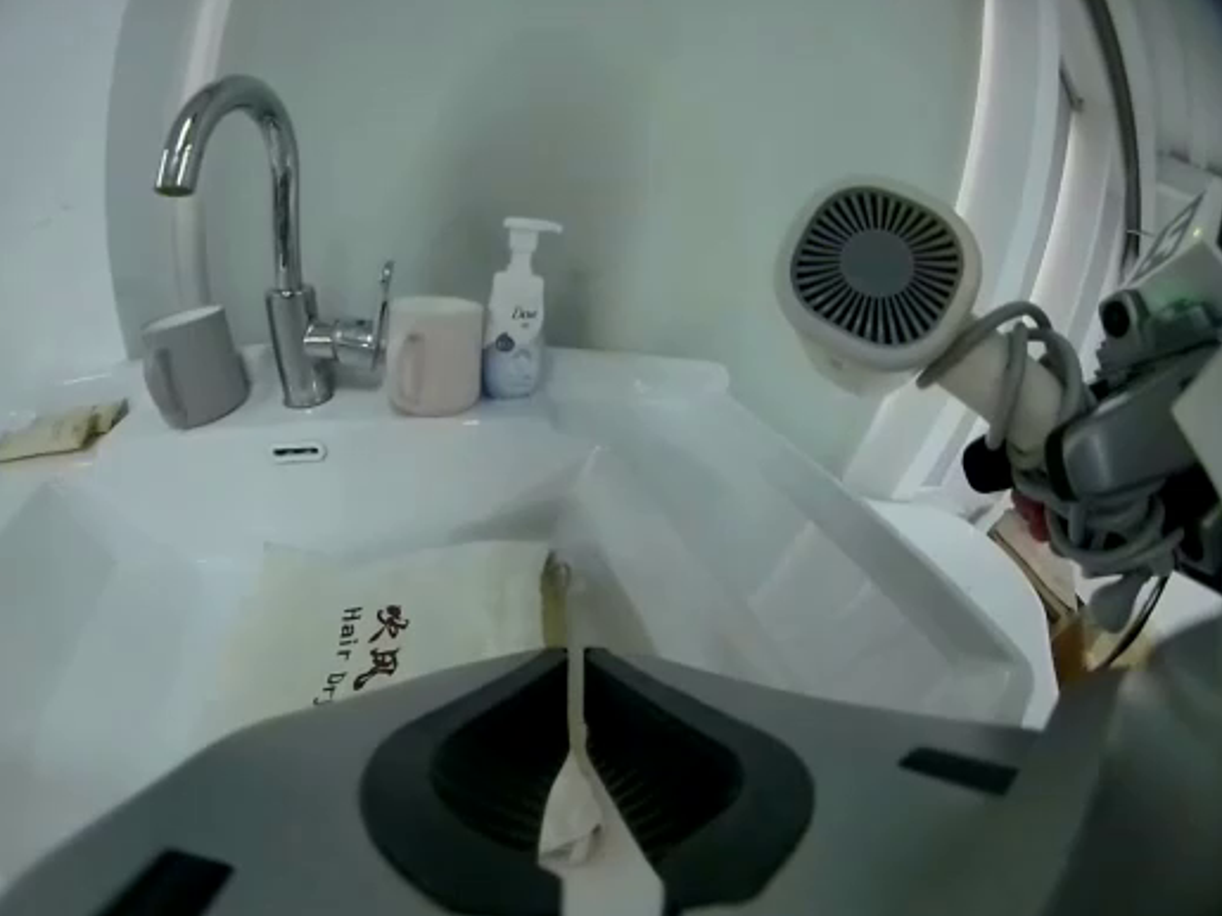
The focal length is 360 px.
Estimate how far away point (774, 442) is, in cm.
38.7
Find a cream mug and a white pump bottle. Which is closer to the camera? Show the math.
Cream mug: pixel (433, 354), depth ~ 26.9 cm
White pump bottle: pixel (516, 314), depth ~ 30.3 cm
Compare the depths: 26.9 < 30.3
Closer to the camera: cream mug
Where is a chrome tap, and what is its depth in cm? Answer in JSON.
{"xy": [288, 207], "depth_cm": 19.2}
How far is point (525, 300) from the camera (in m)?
0.301
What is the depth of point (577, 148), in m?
0.376
